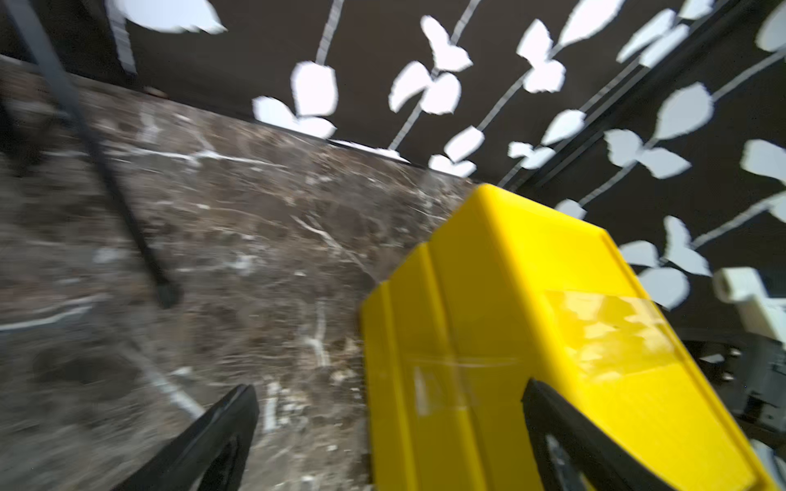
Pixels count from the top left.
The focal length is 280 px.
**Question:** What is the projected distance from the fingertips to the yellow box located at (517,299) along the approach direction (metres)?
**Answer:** The yellow box located at (517,299) is 0.069 m ahead.

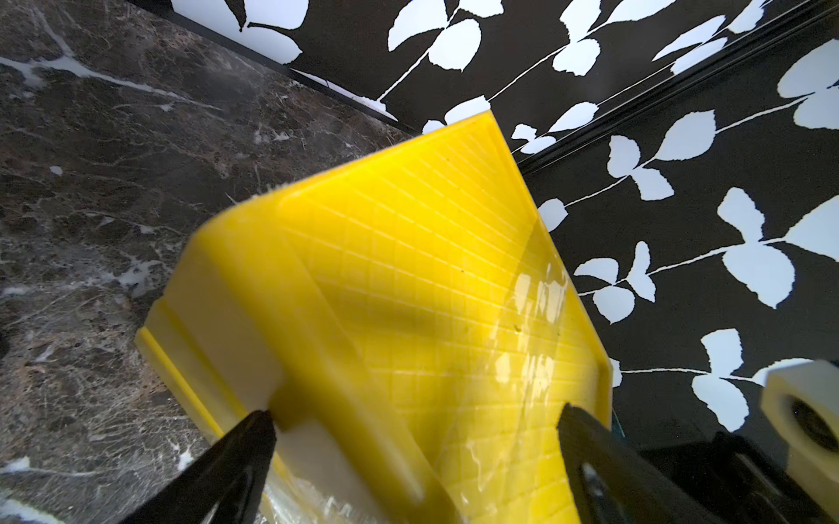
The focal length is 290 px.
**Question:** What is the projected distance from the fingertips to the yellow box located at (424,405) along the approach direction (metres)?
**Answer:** The yellow box located at (424,405) is 0.027 m ahead.

